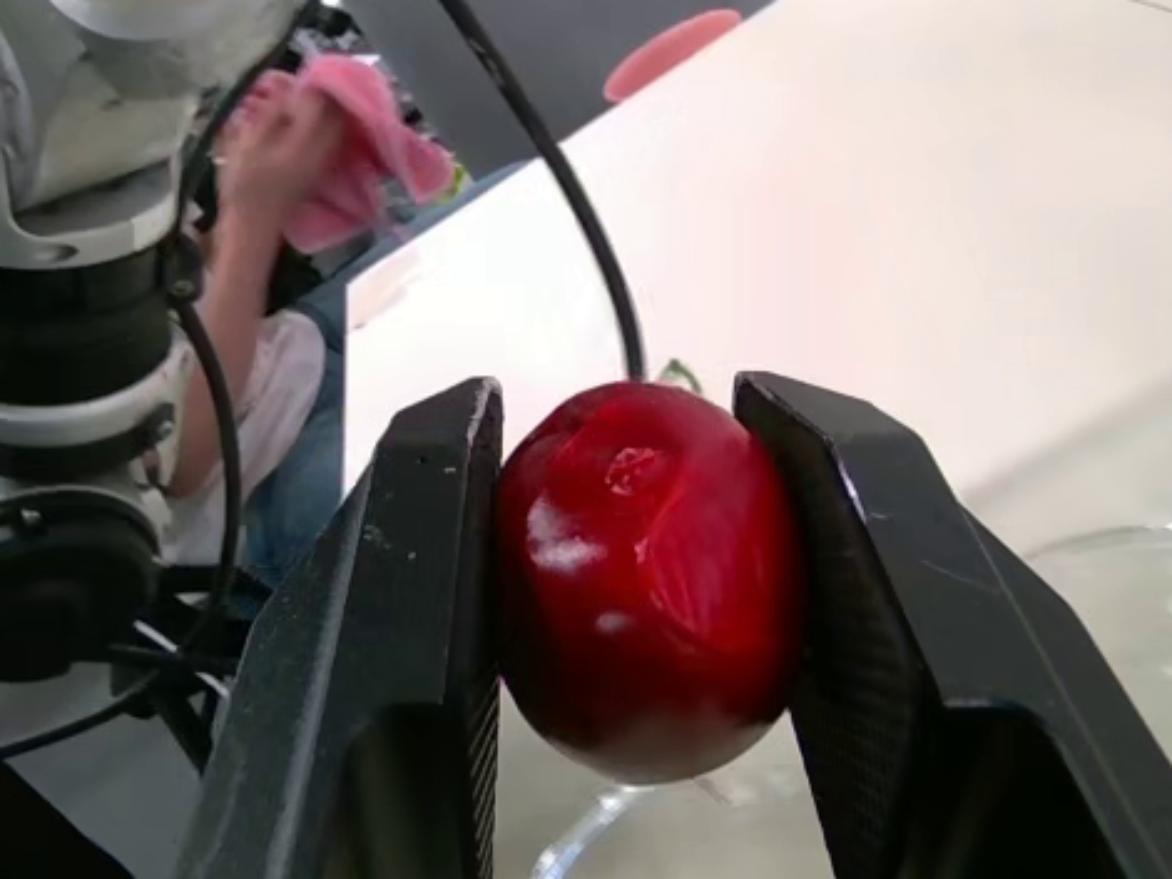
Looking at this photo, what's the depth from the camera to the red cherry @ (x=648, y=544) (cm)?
~7.2 cm

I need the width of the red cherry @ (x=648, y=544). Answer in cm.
~2.3 cm

